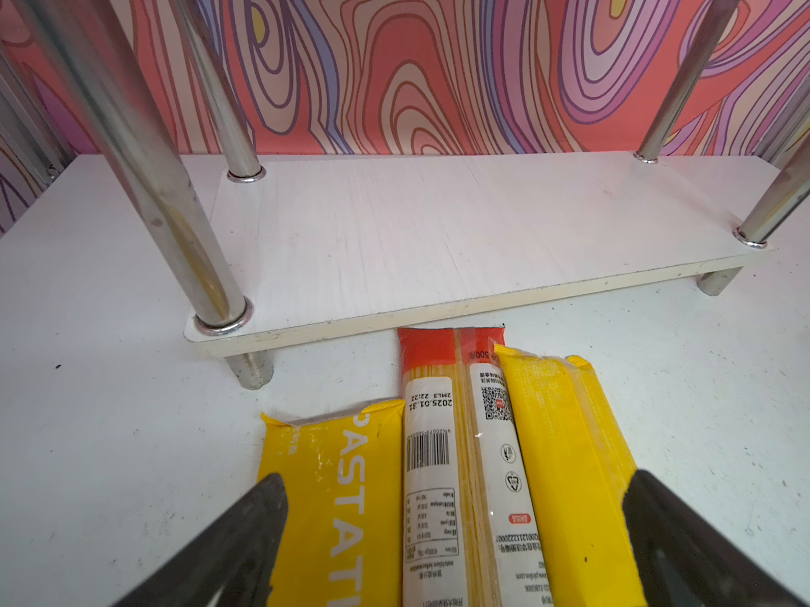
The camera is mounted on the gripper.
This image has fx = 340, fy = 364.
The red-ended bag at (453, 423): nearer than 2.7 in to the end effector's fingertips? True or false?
false

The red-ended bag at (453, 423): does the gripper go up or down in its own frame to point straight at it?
down

